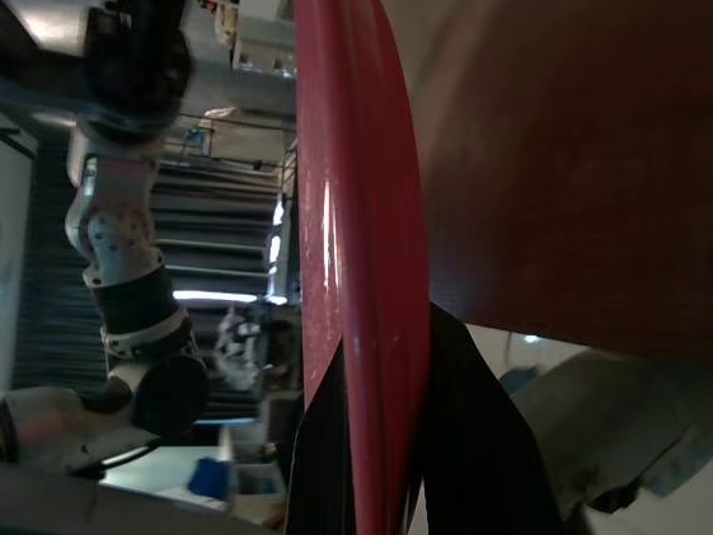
### Need depth of the surface at (x=118, y=27) from the camera. Measure in centimetres. Digits only.
26.8

### Of the surface at (x=79, y=228) and the surface at (x=451, y=348), which has the smaller depth?
surface at (x=451, y=348)

### At what distance from the camera does the surface at (x=159, y=306) appear? Measure in centimetres. Digits only.
38.9

### How far away does the surface at (x=81, y=423) sit from the point where this was shot? Measure in centimetres. Digits only.
36.8

### If you stretched a string from the surface at (x=451, y=348) straight to the surface at (x=118, y=27), how long would it be? Measure in centimetres. Digits only.
27.6

